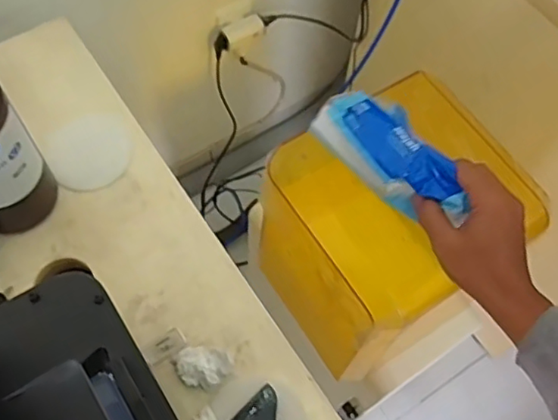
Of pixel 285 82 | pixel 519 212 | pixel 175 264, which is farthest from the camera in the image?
pixel 285 82

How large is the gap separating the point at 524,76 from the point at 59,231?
0.712 metres

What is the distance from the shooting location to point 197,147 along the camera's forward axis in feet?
4.449

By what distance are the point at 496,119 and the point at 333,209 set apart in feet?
1.525

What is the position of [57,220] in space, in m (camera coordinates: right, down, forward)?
(-0.231, 0.012, 0.612)

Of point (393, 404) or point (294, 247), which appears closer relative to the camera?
point (294, 247)

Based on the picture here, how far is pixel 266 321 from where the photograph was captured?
1.891ft

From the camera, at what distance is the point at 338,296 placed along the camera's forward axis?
696mm

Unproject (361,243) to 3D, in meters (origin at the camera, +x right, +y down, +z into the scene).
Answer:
(0.093, 0.038, 0.665)

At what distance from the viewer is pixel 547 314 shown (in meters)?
0.486

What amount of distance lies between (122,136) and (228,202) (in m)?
0.772

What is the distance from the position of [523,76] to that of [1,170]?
2.470ft

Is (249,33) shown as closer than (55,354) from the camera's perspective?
No

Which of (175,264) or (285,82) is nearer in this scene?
(175,264)

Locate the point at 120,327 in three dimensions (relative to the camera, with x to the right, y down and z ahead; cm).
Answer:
(-12.0, 8.8, 44.0)

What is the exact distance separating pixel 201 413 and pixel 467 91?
0.734 meters

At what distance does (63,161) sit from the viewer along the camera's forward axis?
63.8 centimetres

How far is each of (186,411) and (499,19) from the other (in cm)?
71.5

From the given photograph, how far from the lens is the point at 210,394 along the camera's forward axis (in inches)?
21.20

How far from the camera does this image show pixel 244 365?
0.556m

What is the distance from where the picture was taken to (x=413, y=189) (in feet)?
1.854

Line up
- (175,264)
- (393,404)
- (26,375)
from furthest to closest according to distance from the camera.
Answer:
(393,404) → (175,264) → (26,375)

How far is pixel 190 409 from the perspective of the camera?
0.528m
